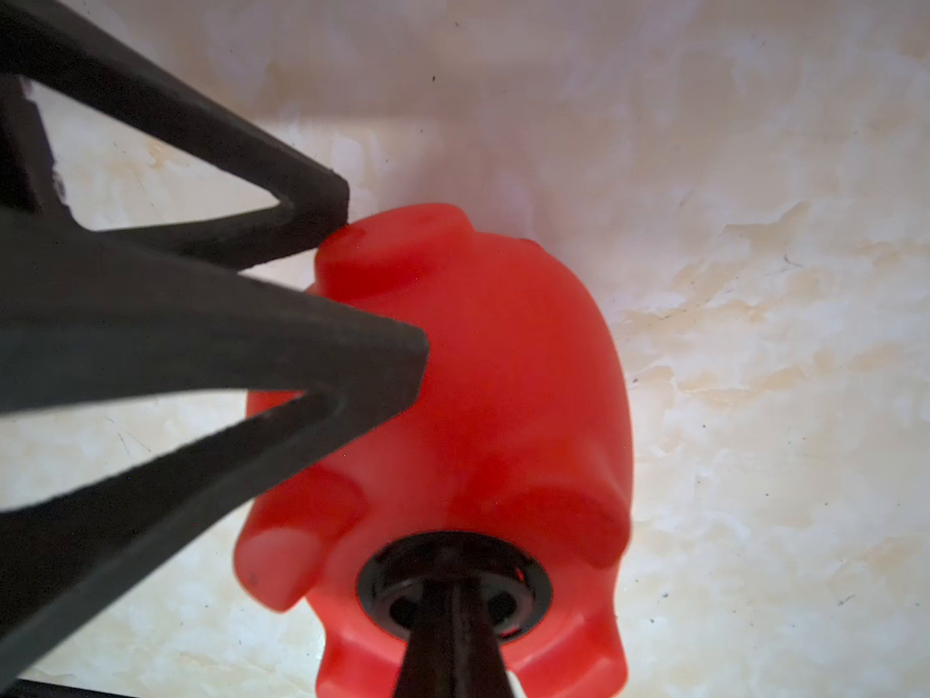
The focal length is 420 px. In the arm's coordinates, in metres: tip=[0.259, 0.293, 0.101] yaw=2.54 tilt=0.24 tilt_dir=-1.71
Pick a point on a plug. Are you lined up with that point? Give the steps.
Plug: pixel (382, 580)
Spot straight below the gripper: (477, 424)
Offset right in the image ≈ -0.015 m
Offset up in the image ≈ 0.007 m (measured parallel to the ground, though from here the point appears below the landing spot)
Image right, in the arm's axes = (cos(yaw), sin(yaw)) = (cos(2.54), sin(2.54)) = (-0.824, 0.566)
Image up, in the arm's axes = (-sin(yaw), cos(yaw)) = (-0.566, -0.824)
Move = offset right × image right + offset up × image up = -0.015 × (-0.824, 0.566) + 0.007 × (-0.566, -0.824) = (0.008, -0.014) m
New position = tip + move = (0.259, 0.293) + (0.008, -0.014) = (0.267, 0.279) m
Distance to move = √(0.008² + (-0.014)²) = 0.016 m
Lined up (within 0.02 m)? 0.016 < 0.02, so yes
